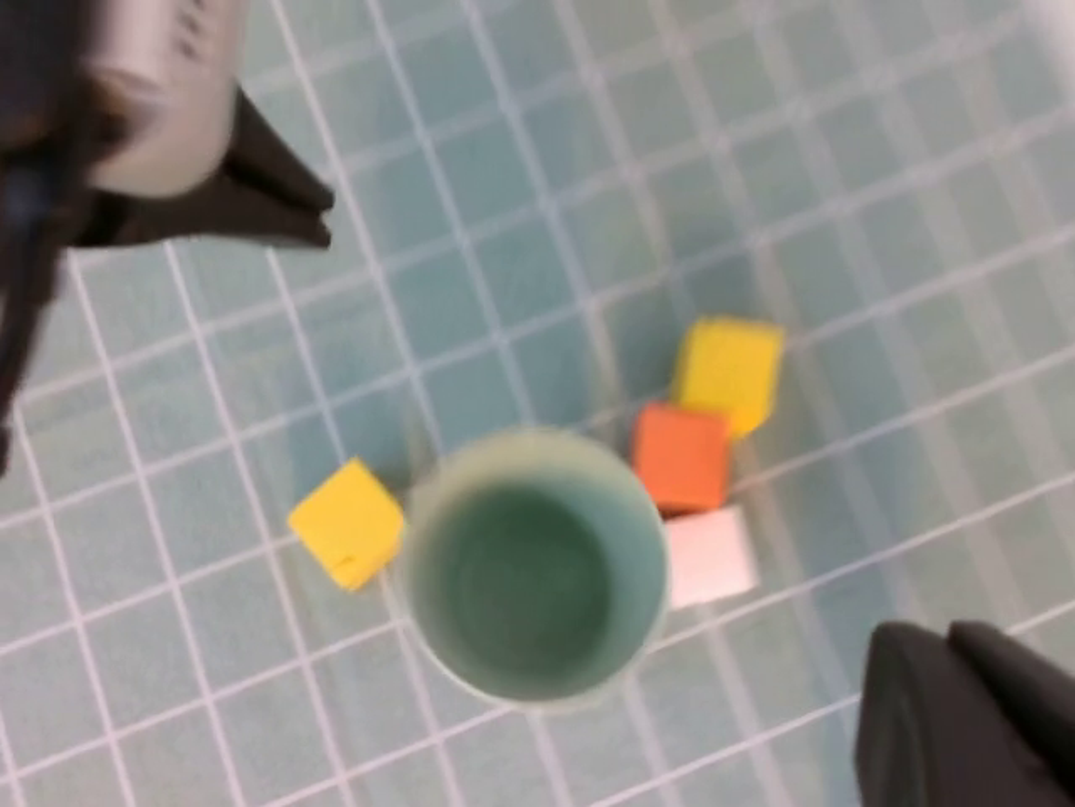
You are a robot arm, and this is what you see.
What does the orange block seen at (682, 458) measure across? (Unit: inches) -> 1.5
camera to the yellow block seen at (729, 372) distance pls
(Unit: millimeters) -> 404
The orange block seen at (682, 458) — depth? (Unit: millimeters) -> 392
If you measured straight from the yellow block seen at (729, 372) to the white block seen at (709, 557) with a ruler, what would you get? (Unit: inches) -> 2.9
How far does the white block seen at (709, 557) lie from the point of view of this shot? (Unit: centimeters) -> 39.5
